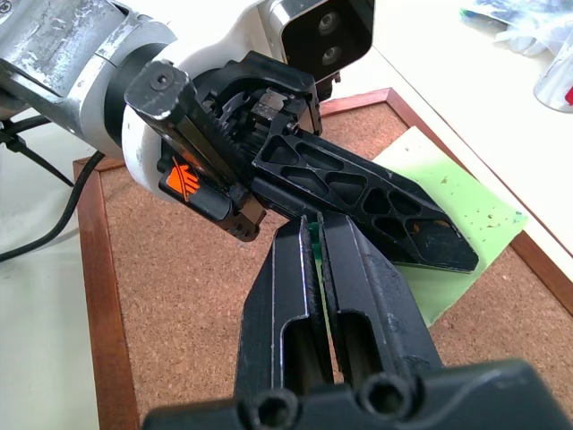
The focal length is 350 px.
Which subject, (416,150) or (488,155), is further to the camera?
(488,155)

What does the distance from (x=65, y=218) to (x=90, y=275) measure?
5.6 cm

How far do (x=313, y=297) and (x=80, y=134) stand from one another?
109 millimetres

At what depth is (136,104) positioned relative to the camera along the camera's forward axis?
86 mm

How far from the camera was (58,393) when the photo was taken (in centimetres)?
18.9

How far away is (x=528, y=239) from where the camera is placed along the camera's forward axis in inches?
9.95

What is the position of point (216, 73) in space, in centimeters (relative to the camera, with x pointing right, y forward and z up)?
(-2.1, 11.2, 4.5)

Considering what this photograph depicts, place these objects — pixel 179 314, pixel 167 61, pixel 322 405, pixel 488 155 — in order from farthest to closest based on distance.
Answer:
pixel 488 155, pixel 179 314, pixel 167 61, pixel 322 405

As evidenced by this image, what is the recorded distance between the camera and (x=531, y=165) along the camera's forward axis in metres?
0.320

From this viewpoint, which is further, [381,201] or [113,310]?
[113,310]

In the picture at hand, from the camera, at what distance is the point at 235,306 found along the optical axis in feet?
0.707

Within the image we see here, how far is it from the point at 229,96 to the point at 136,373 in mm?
165

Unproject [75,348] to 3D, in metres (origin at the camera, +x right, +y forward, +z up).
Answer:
(-0.121, 0.204, -0.078)

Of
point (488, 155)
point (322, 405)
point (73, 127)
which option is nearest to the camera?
point (322, 405)

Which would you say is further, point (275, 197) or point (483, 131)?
point (483, 131)

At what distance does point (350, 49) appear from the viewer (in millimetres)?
142

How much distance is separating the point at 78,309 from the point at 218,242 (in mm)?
96

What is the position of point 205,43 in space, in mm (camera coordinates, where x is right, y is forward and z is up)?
(-24, 107, 53)

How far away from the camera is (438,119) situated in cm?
36.4

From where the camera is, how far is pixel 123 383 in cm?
19.2

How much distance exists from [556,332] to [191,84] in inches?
9.97

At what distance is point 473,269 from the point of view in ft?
0.348

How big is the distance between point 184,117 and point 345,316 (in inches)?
2.36
